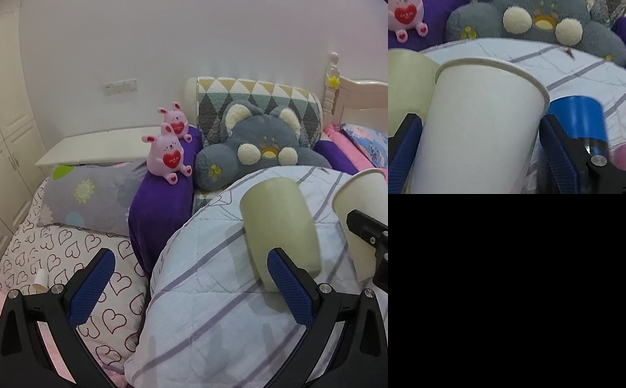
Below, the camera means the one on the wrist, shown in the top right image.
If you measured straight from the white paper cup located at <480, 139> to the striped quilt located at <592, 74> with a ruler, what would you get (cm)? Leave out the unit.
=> 24.8
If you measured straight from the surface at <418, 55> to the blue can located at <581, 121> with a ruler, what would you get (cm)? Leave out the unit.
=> 14.5
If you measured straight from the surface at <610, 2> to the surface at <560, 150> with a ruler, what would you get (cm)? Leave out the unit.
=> 86.2
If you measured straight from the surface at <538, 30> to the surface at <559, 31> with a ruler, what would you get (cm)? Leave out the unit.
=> 7.0
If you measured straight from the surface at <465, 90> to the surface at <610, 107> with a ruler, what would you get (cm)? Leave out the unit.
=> 22.6
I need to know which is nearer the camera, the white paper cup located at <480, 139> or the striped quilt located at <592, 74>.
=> white paper cup
